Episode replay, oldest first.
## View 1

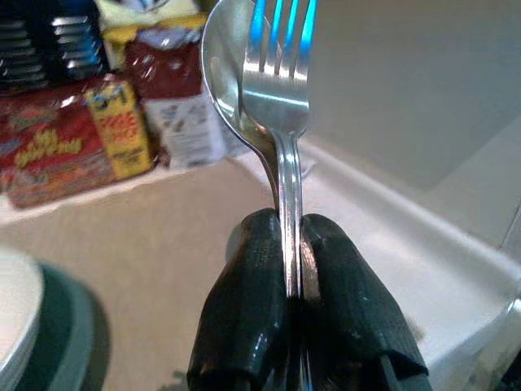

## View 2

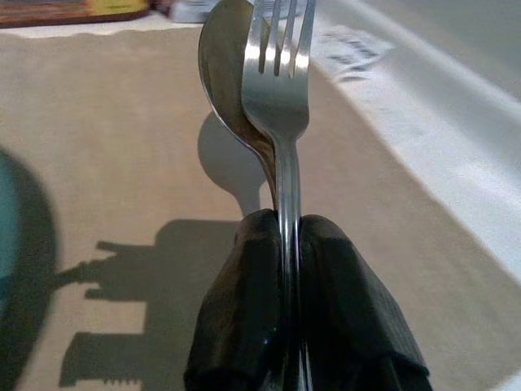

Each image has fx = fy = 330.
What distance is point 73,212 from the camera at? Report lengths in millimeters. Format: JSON {"answer_mm": 160}
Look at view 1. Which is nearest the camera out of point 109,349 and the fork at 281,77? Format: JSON {"answer": "fork at 281,77"}
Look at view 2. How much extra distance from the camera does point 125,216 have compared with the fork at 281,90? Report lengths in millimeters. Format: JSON {"answer_mm": 39}
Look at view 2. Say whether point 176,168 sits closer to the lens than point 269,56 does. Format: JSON {"answer": false}
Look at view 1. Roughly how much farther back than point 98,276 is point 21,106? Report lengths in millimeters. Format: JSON {"answer_mm": 61}
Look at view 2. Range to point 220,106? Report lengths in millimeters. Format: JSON {"answer_mm": 121}
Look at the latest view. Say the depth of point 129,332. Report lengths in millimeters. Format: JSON {"answer_mm": 127}
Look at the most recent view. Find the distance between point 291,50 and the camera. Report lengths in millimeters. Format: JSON {"answer_mm": 128}
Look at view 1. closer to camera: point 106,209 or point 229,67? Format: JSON {"answer": "point 229,67"}
